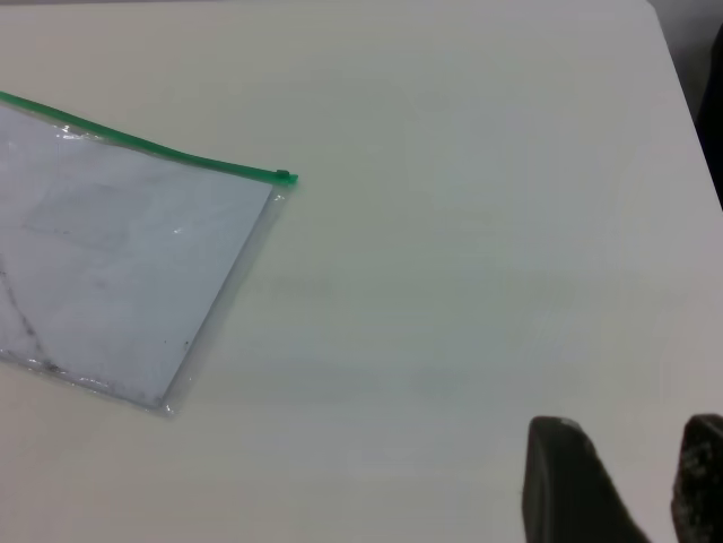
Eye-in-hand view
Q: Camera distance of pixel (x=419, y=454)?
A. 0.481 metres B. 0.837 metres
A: A
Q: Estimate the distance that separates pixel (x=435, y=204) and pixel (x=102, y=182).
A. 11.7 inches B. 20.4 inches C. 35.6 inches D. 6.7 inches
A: A
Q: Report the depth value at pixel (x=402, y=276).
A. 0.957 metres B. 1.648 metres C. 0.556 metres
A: C
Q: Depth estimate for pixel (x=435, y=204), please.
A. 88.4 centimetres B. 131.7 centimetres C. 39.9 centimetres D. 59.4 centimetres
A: D
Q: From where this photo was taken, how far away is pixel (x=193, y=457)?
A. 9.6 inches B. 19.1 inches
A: B
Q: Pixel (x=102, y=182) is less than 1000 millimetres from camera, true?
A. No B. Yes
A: B
